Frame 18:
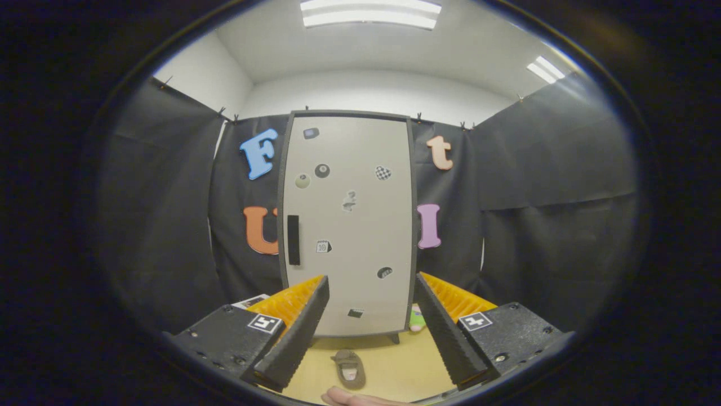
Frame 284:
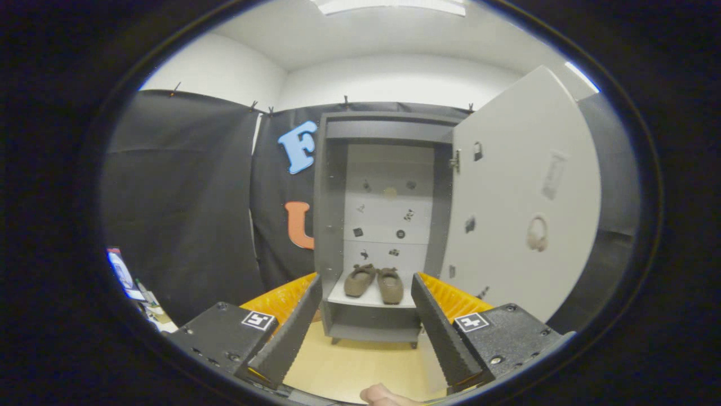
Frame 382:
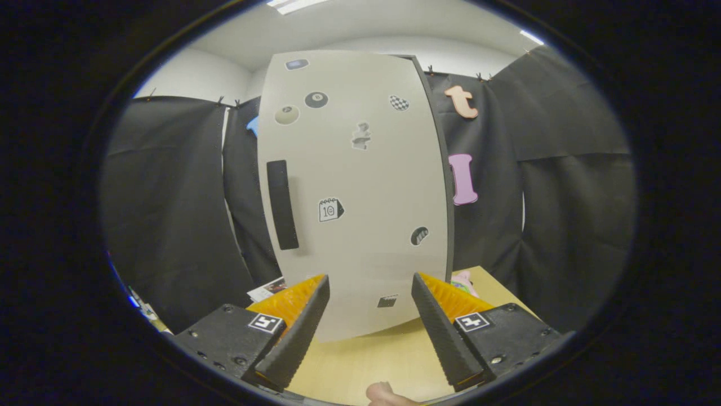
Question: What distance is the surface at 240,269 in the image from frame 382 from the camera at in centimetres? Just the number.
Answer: 87.4

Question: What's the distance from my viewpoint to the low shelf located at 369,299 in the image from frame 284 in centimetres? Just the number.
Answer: 51.2

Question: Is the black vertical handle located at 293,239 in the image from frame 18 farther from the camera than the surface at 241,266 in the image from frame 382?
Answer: No

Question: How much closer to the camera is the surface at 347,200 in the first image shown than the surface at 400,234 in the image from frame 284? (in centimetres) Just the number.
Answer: 31.2

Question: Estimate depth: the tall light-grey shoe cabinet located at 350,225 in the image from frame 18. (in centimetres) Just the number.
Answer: 42.2

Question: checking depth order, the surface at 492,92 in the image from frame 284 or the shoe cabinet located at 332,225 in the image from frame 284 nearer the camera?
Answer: shoe cabinet located at 332,225 in the image from frame 284

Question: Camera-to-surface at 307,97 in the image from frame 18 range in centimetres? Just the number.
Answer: 115.4

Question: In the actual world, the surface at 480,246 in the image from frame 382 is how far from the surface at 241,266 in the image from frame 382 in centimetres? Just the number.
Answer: 149.0

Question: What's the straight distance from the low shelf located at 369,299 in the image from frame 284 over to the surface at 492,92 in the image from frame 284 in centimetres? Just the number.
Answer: 159.4

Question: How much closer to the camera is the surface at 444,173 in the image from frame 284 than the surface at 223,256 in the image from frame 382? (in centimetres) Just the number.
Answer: 20.5

